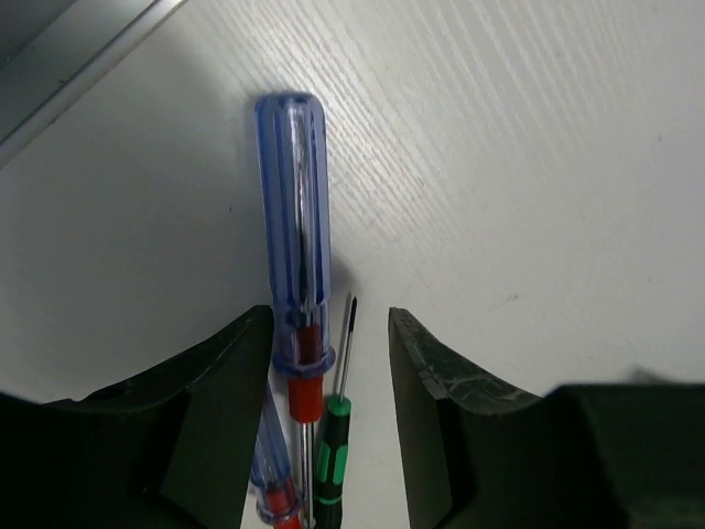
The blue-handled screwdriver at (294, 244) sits 3 cm from the gripper's fingertips.
